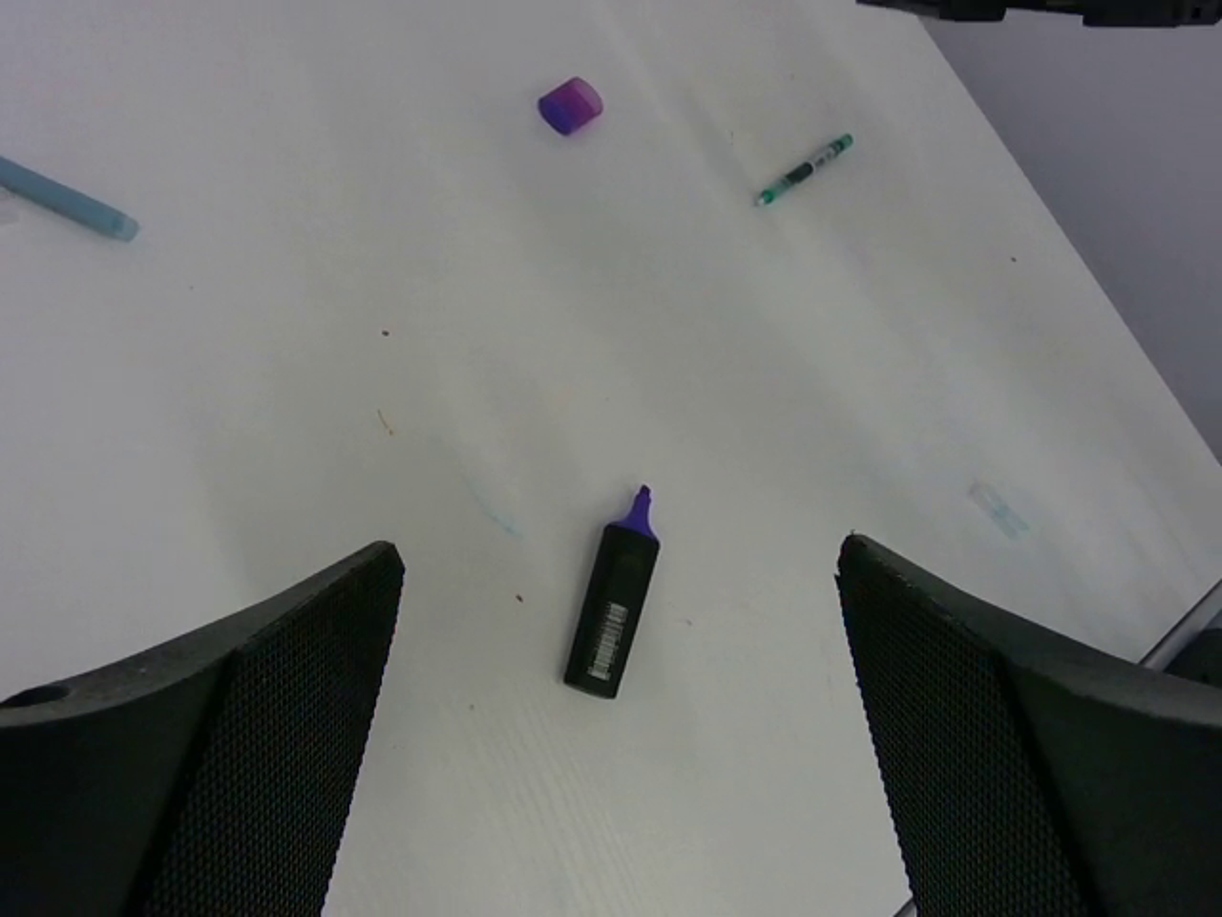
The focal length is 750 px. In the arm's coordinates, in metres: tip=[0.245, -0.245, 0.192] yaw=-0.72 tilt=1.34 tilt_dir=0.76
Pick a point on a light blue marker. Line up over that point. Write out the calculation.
Light blue marker: pixel (52, 195)
Where the gripper would land: (448, 688)
Offset right in the picture ~ -0.184 m
Offset up in the picture ~ 0.182 m
Picture right, in the arm's axes = (cos(yaw), sin(yaw)) = (cos(-0.72), sin(-0.72)) = (0.752, -0.659)
Picture up, in the arm's axes = (-sin(yaw), cos(yaw)) = (0.659, 0.752)
Move = offset right * picture right + offset up * picture up = -0.184 * (0.752, -0.659) + 0.182 * (0.659, 0.752) = (-0.018, 0.258) m
Target = tip + move = (0.245, -0.245) + (-0.018, 0.258) = (0.227, 0.013) m
Distance to move = sqrt((-0.018)**2 + 0.258**2) = 0.259 m
Lined up already (within 0.02 m)? 0.259 >= 0.02, so no
